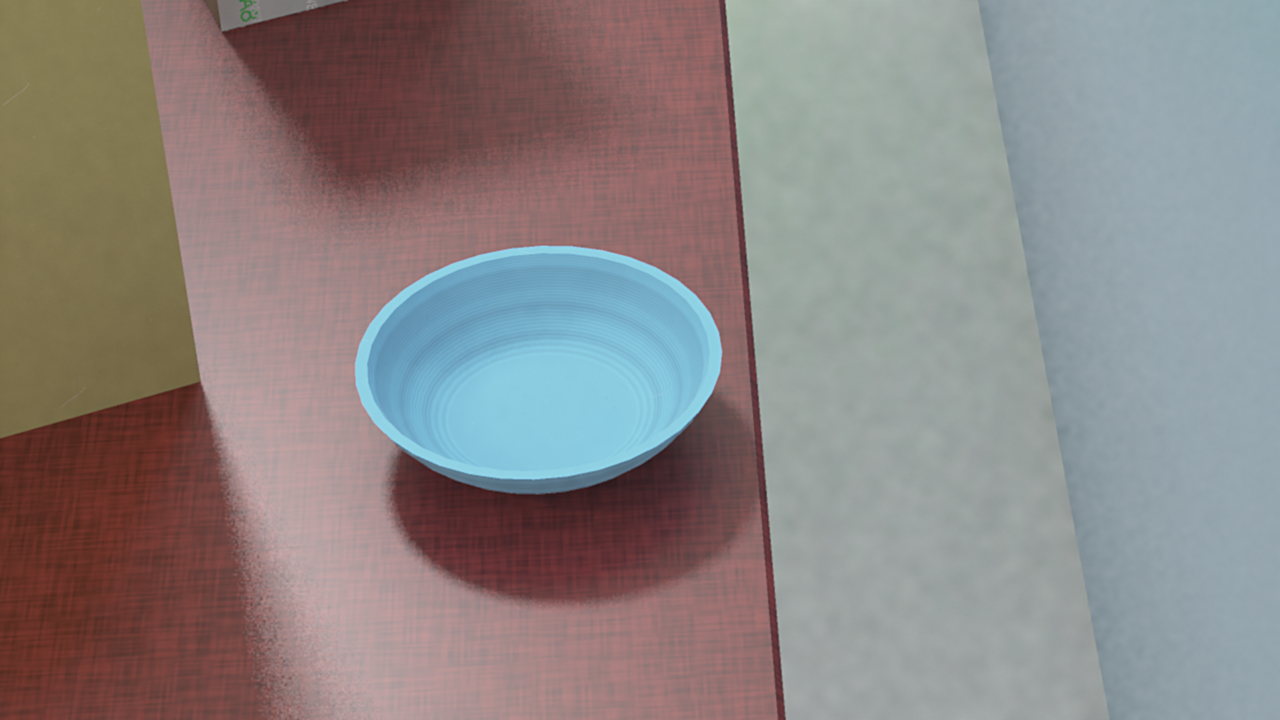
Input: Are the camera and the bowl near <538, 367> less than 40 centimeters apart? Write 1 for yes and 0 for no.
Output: 0
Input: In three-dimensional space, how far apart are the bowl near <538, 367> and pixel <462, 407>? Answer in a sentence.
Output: My estimate is 2.4 centimeters.
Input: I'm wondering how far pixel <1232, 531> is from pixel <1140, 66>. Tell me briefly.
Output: About 27.1 centimeters, straight-line.
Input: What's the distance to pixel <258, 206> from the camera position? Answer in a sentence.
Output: I'd estimate 98.4 centimeters.
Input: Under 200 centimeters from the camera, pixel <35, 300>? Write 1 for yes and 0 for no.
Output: 1
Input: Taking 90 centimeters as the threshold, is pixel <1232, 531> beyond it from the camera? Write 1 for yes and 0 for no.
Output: 1
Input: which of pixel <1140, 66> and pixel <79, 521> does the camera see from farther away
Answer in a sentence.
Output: Pixel <1140, 66> is further away.
